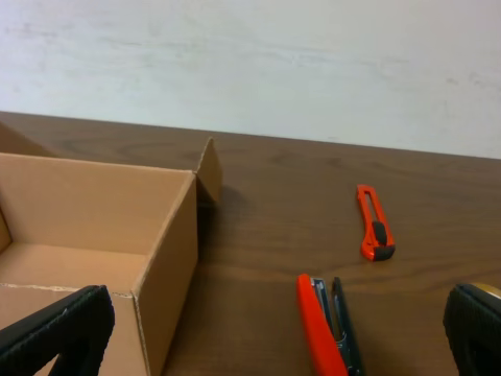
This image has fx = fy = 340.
Centering the tool tip on the red utility knife at pixel 378,245 calls for a sideways translation of 11.2 centimetres right.
The red utility knife at pixel 378,245 lies ahead of the gripper tips, along the gripper axis, by 23.4 centimetres.
